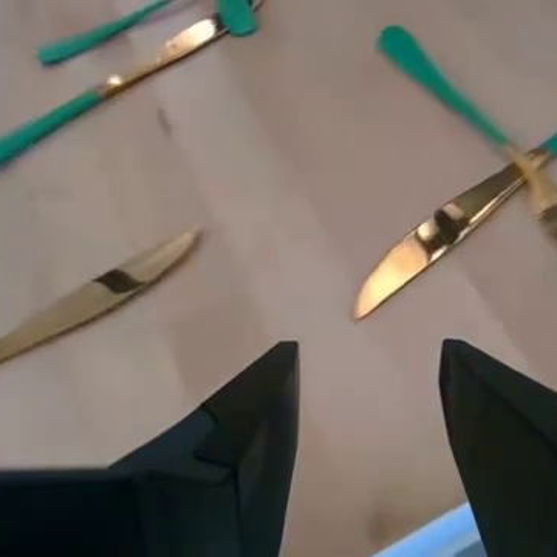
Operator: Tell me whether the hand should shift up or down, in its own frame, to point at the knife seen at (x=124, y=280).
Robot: down
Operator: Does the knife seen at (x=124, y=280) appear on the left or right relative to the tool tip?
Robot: left
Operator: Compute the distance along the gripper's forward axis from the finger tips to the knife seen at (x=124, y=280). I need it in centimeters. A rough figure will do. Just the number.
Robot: 15
